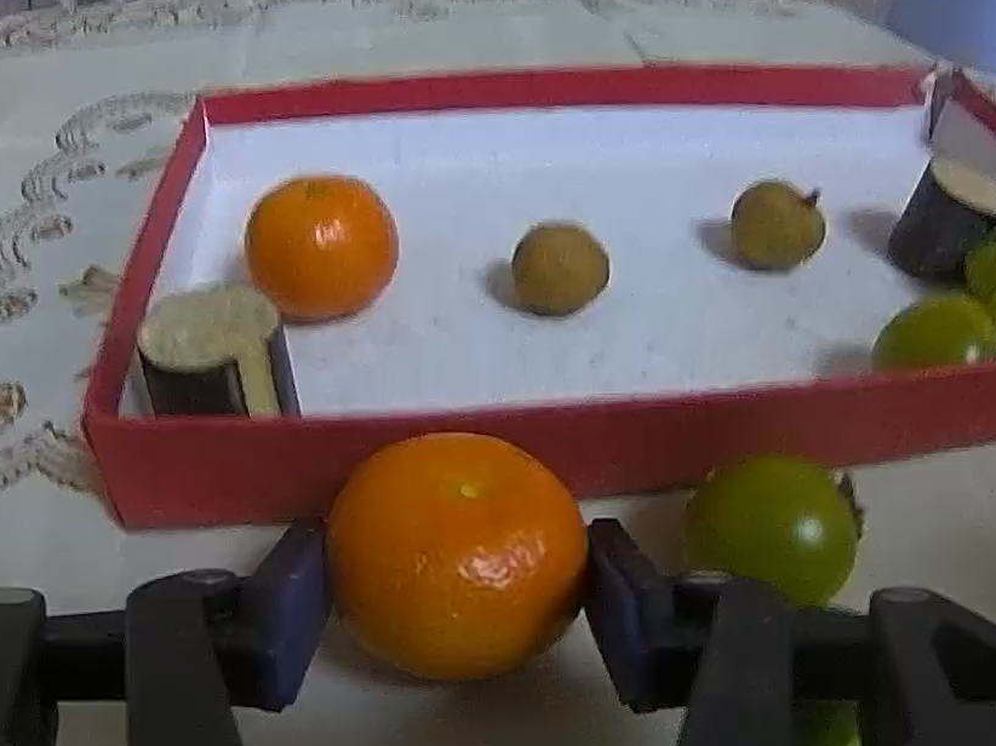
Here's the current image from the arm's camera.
Q1. After a left-right flip of the image, is the small brown round fruit near (556, 263) to the right or left of the green tomato near (772, 520)?
A1. right

Q2. If the robot finishes with the small brown round fruit near (556, 263) and moves on to the green tomato near (772, 520), is its sideways motion in the image to the left or right?
A2. right

Q3. In a re-render with exponential distance fog, which would show weaker contrast, the small brown round fruit near (556, 263) or the green tomato near (772, 520)?
A3. the small brown round fruit

